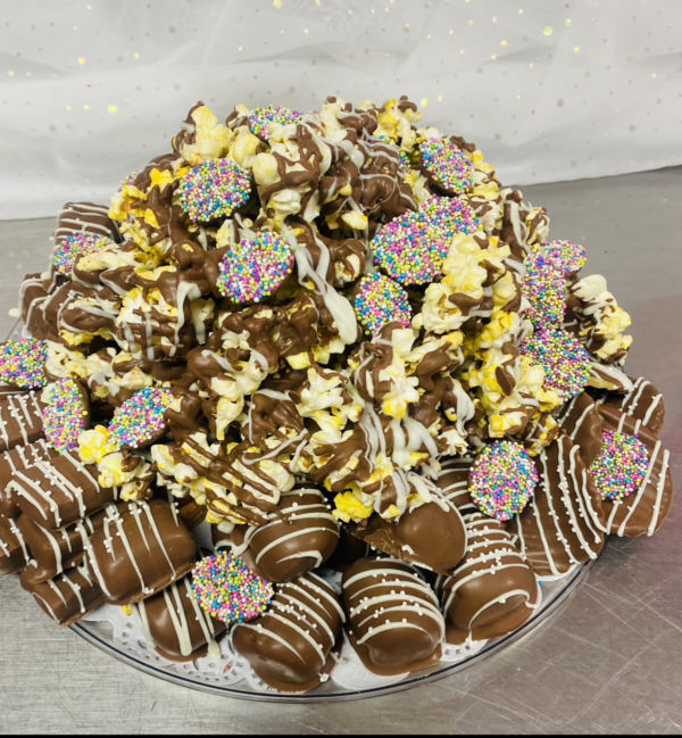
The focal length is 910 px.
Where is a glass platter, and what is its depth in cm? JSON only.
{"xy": [352, 674], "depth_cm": 49.0}
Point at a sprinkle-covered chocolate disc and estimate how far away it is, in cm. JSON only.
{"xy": [230, 588], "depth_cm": 48.4}
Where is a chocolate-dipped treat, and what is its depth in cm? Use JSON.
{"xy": [560, 513], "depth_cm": 52.6}
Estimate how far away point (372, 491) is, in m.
0.469
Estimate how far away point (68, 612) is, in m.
0.498
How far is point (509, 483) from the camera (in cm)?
51.0
